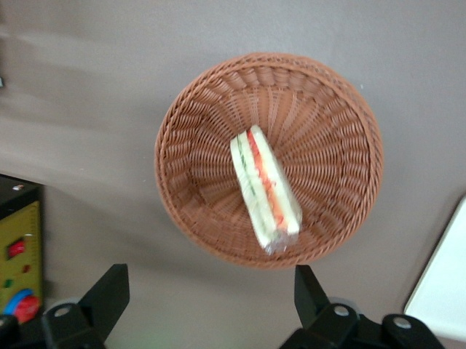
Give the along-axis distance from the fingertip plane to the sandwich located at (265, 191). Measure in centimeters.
17.4 centimeters
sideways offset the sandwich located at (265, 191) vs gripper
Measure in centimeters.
4.9 centimeters to the right
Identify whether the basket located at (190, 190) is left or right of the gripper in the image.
left
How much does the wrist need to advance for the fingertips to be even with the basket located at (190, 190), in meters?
0.261 meters
